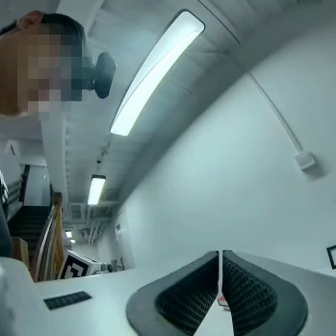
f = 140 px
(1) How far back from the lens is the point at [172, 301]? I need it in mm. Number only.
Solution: 60
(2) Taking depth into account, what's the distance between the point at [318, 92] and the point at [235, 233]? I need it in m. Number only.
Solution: 1.069
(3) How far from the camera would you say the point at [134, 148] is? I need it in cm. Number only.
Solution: 239.6
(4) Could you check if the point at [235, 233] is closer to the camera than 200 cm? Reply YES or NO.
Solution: YES
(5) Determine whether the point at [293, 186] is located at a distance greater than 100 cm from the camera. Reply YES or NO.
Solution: NO
